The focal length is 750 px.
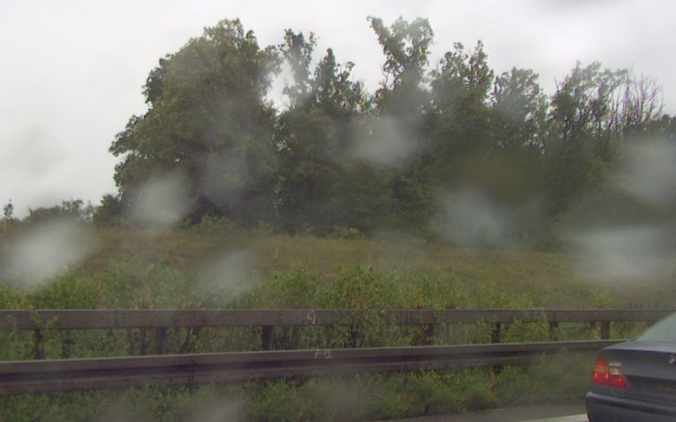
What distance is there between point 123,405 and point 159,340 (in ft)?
3.26

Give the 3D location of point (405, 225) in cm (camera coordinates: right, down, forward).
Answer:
(564, 125, 6841)

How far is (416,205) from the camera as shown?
71.7m

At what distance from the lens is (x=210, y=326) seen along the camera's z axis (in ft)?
27.2

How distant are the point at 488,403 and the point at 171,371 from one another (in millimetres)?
4389

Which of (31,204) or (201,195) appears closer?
(31,204)

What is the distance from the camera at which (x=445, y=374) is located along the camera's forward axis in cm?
992

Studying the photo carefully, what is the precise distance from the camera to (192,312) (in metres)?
7.81

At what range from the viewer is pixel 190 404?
702 cm

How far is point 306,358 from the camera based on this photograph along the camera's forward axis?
27.8ft

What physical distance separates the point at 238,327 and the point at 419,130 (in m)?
70.2

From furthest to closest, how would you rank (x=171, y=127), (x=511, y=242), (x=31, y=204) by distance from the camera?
(x=511, y=242) → (x=171, y=127) → (x=31, y=204)

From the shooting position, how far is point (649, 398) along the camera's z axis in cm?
609

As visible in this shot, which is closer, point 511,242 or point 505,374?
point 505,374

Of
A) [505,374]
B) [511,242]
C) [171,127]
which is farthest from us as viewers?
[511,242]

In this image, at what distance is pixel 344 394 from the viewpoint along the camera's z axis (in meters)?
8.53

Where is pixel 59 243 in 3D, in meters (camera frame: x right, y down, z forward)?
(-13.79, 1.46, 35.87)

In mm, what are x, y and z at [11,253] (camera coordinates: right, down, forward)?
(-15113, 1805, 33006)

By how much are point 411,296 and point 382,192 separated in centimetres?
5446

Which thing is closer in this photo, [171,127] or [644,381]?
[644,381]

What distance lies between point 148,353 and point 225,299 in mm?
1311

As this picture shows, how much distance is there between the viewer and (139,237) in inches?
1574

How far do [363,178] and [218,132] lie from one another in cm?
1407
